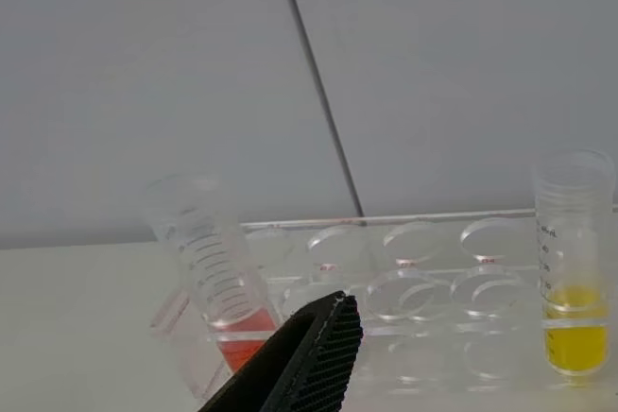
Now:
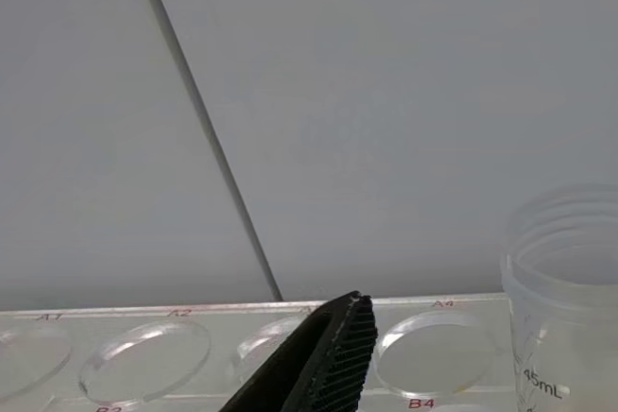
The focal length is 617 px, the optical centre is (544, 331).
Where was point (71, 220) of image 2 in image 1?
[228, 173]
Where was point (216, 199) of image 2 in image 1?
[328, 157]
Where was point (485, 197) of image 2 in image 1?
[510, 154]
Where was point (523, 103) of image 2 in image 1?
[536, 90]
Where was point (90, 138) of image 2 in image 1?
[248, 117]
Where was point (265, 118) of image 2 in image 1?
[364, 102]
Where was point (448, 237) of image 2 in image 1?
[484, 182]
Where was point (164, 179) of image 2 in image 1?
[294, 143]
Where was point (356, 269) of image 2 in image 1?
[421, 205]
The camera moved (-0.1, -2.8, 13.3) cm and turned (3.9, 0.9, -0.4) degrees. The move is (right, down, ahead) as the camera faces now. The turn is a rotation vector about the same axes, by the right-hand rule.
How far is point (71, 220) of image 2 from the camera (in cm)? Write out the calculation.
Same point in image 1: (228, 173)
Lens distortion: too large to triangulate
Estimated depth: about 27.5 cm
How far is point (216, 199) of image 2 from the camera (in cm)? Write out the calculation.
Same point in image 1: (328, 157)
Lens distortion: small
Corrected for the turn = (328, 157) rotated by (-3.9, -0.9, 0.4) degrees = (322, 199)
Parallax in x = 322 - 216 = 106 px
Pixels from centre = 322 - 544 = -222 px
Depth = (focal length * move right - pixels from centre * move ahead) / parallax = (617 * (-0.1) - (-222) * 13.3) / 106 = (-61.7 - (-2952.6)) / 106 = 2890.9 / 106 = 27.3 cm
